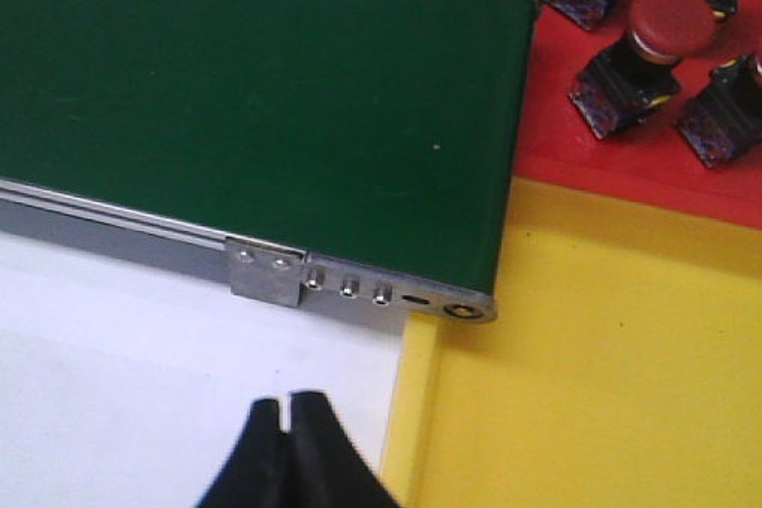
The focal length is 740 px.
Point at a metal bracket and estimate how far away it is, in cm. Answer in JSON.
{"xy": [262, 270], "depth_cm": 31.9}
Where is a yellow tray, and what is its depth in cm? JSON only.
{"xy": [578, 438], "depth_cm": 33.9}
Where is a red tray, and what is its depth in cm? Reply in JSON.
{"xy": [648, 165], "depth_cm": 39.0}
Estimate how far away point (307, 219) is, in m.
0.303
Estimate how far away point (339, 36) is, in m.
0.335
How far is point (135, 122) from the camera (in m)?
0.317
